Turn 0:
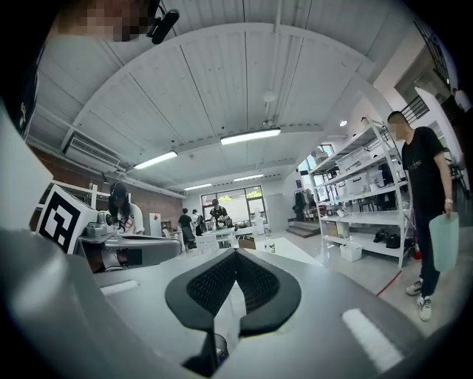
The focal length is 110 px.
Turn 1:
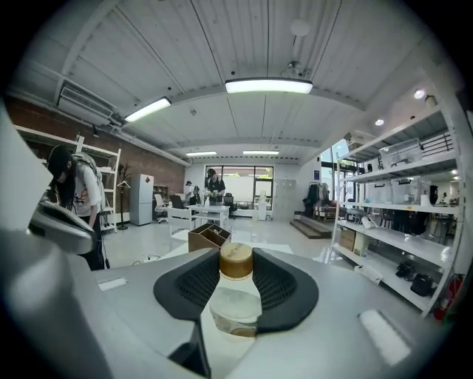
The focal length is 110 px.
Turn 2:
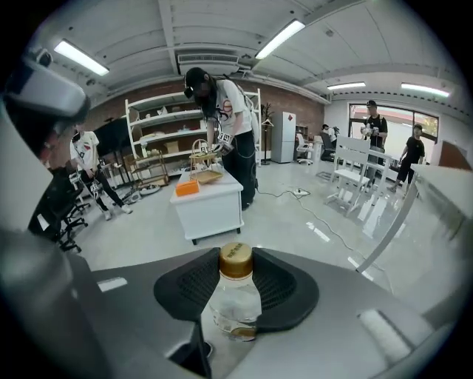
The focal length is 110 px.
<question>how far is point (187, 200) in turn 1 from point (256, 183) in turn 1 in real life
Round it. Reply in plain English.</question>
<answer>A straight line from point (256, 183) in turn 1 to point (187, 200) in turn 1 would be 2.9 meters long.</answer>
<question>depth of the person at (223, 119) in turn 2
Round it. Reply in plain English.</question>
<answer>From where the picture was taken, the person at (223, 119) in turn 2 is about 1.0 meters away.</answer>
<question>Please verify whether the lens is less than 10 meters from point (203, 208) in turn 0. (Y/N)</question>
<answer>Y</answer>
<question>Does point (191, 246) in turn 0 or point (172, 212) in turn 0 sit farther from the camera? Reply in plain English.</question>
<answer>Of point (191, 246) in turn 0 and point (172, 212) in turn 0, the camera is farther from point (172, 212) in turn 0.</answer>
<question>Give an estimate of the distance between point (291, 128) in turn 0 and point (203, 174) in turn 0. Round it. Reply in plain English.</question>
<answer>Between point (291, 128) in turn 0 and point (203, 174) in turn 0, the distance is 3.2 meters.</answer>
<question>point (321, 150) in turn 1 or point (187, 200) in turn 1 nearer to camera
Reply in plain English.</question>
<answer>Between point (321, 150) in turn 1 and point (187, 200) in turn 1, the one more in the foreground is point (321, 150) in turn 1.</answer>
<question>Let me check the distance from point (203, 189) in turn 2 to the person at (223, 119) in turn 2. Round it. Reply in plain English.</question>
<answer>Taking depth into account, point (203, 189) in turn 2 and the person at (223, 119) in turn 2 are 0.7 meters apart.</answer>
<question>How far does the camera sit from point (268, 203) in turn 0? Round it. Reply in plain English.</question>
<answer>From the lens, point (268, 203) in turn 0 is about 5.1 meters away.</answer>
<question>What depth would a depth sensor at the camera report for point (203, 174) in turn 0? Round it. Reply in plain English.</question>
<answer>Point (203, 174) in turn 0 is at a depth of 4.1 meters.</answer>
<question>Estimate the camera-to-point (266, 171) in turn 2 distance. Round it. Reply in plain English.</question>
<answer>Point (266, 171) in turn 2 appears at a camera distance of 2.6 meters.</answer>
